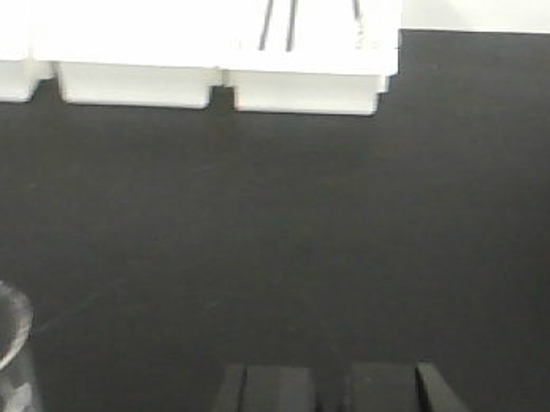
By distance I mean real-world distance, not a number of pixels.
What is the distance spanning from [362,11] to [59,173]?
1.057 ft

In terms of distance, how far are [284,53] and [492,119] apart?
0.199 metres

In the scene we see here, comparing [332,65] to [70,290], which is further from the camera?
[332,65]

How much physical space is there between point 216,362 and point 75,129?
0.988 feet

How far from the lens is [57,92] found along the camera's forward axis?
73.2 cm

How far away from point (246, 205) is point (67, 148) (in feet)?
0.545

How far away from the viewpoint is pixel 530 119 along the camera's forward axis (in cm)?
70.4

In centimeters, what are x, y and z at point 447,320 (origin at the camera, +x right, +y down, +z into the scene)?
(10.9, 7.3, 48.7)

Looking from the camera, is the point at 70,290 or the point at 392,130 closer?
the point at 70,290

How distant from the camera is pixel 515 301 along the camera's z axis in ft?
1.649

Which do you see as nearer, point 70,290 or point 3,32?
point 70,290

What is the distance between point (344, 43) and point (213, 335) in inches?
14.91

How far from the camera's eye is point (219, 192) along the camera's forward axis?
60.4 cm

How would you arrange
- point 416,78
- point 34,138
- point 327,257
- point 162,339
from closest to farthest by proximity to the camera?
point 162,339
point 327,257
point 34,138
point 416,78

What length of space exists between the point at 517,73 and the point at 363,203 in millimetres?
287

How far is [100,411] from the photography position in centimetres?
42.7

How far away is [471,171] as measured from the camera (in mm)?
628

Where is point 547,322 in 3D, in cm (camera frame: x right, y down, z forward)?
(17.3, 7.4, 48.6)

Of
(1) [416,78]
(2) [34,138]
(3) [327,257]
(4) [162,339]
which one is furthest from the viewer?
(1) [416,78]

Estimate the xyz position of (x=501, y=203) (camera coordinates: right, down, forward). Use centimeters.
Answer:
(17.5, -0.2, 59.4)

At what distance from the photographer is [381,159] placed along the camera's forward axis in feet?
2.122

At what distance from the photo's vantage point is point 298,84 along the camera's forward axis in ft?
2.264

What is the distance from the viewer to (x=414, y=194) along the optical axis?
1.979ft
